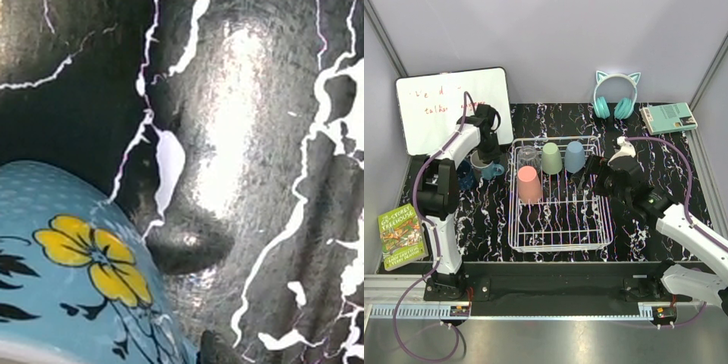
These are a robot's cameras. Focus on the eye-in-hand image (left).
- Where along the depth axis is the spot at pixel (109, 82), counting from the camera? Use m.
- 0.173m.
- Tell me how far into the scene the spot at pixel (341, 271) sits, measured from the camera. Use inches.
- Maybe 8.0in.
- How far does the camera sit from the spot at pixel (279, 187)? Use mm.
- Its depth is about 189mm.
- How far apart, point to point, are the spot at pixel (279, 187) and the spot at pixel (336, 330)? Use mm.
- 63mm
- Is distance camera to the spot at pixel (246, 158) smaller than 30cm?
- yes
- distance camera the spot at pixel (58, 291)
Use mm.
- That's 97mm.
